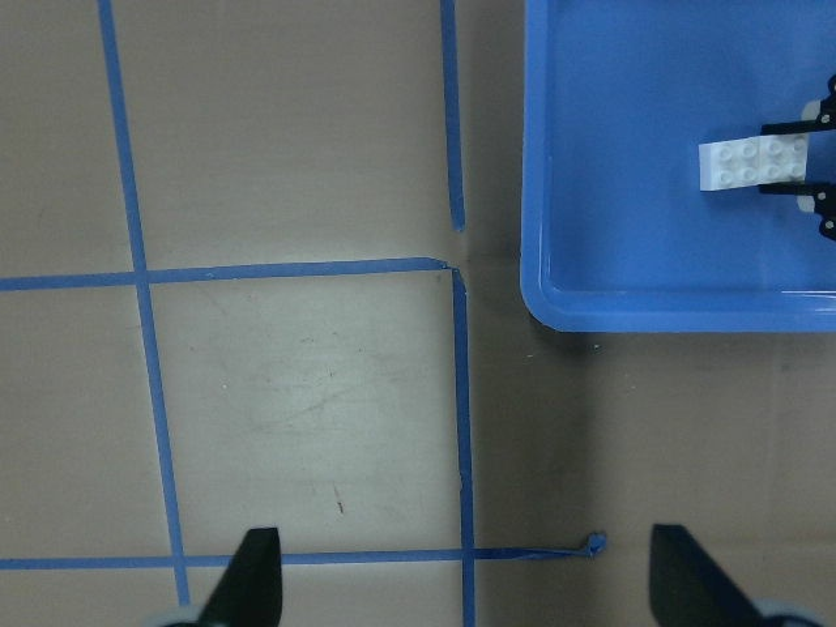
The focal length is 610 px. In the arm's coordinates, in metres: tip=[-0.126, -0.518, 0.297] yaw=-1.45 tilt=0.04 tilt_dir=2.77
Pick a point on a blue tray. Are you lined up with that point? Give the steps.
Blue tray: at (634, 81)
Going straight down, the gripper lands at: (447, 333)
Gap right in the picture ≈ 0.134 m
Gap up in the picture ≈ 0.179 m
Picture right, in the arm's axes = (cos(yaw), sin(yaw)) = (cos(-1.45), sin(-1.45)) = (0.121, -0.993)
Picture up, in the arm's axes = (-sin(yaw), cos(yaw)) = (0.993, 0.121)
Move = gap right × picture right + gap up × picture up = 0.134 × (0.121, -0.993) + 0.179 × (0.993, 0.121) = (0.194, -0.111) m
Target = tip + move = (-0.126, -0.518) + (0.194, -0.111) = (0.068, -0.629) m
Distance to move = √(0.194² + (-0.111)²) = 0.224 m
Lined up (within 0.02 m)? 0.224 ≥ 0.02, so no
